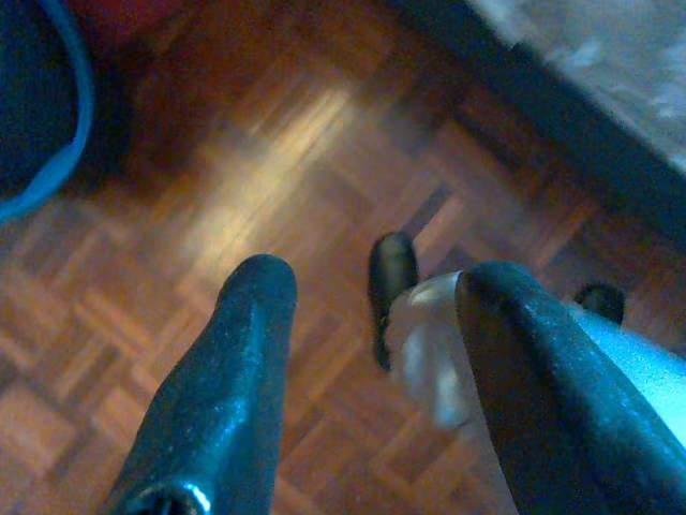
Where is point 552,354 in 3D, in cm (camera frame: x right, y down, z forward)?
(3.1, 1.5, 6.5)

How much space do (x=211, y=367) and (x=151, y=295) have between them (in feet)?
2.165

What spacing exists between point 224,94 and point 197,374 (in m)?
0.642

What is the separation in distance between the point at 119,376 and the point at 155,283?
16.0 centimetres

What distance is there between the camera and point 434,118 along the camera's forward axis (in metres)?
0.625

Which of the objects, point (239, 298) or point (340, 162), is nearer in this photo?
point (239, 298)

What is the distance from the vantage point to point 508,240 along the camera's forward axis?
645mm

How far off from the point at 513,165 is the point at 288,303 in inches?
24.31

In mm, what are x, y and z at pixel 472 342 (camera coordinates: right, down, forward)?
(29, 19, 98)

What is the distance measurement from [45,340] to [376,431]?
539mm

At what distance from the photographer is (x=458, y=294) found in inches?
4.26

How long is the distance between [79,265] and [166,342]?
0.178m

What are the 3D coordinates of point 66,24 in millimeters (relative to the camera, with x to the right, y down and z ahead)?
(-255, -215, 392)

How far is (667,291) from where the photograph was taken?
2.101ft

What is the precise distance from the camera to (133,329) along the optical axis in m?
0.665

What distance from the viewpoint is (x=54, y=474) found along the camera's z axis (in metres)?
0.702

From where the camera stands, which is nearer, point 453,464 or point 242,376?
point 242,376

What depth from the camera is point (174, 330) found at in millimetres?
662

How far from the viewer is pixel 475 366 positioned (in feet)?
0.316

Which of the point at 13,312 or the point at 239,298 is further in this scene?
the point at 13,312

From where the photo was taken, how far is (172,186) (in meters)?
0.642
